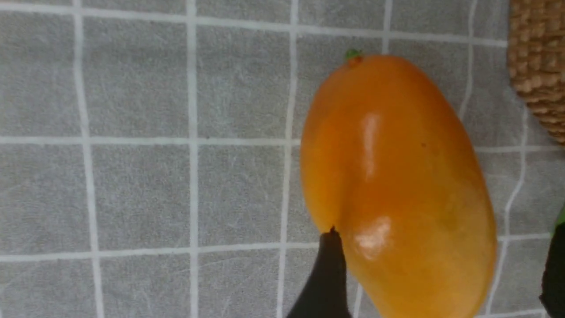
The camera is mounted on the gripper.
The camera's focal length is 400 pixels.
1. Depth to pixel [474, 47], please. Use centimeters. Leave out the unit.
18.8
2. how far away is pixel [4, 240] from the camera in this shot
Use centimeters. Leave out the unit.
16.1
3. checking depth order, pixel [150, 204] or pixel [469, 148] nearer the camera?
pixel [469, 148]
